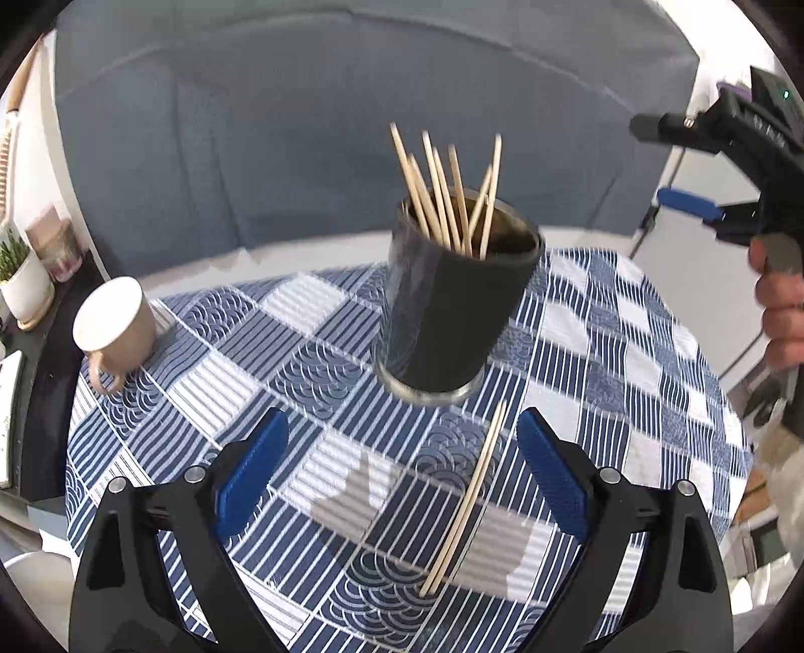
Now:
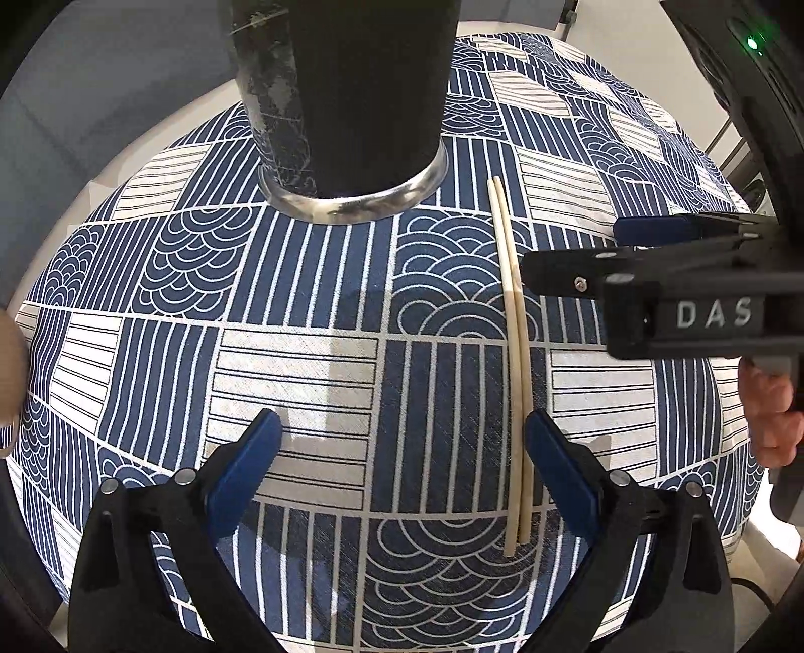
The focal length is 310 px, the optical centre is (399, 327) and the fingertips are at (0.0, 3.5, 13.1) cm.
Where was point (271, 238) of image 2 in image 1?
[369, 394]
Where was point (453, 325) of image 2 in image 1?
[440, 479]
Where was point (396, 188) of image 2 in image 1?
[444, 392]
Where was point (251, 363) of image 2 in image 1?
[336, 454]
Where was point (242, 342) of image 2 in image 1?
[335, 442]
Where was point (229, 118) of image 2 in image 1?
[364, 280]
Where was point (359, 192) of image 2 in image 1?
[423, 388]
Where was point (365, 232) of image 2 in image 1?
[418, 412]
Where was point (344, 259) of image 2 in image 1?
[402, 423]
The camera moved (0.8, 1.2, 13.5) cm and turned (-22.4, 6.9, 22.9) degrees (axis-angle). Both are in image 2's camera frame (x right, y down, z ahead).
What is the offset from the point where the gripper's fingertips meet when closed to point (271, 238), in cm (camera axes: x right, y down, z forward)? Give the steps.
In image 1: (369, 394)
Lens distortion: too large to triangulate
Depth by eye ≈ 14.6 cm
Right of the camera ≈ -6.6 cm
Down from the camera ≈ -4.6 cm
From the fingertips = (right, down, depth) - fingertips = (-6.6, -4.6, 14.6) - (0.0, 3.5, 13.1) = (-6.6, -8.1, 1.5) cm
Between the fingers? no
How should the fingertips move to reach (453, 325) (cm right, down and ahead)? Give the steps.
In image 1: (440, 479)
Lens distortion: too large to triangulate
Depth by eye ≈ 13.3 cm
Right of the camera = (x - centre x) * depth / focal length = (453 - 399) * 13.3 / 310 = 2.3 cm
Down from the camera = (y - centre y) * depth / focal length = (325 - 327) * 13.3 / 310 = -0.1 cm
From the fingertips = (right, down, depth) - fingertips = (2.3, -0.1, 13.3) - (0.0, 3.5, 13.1) = (2.3, -3.6, 0.2) cm
Between the fingers? no
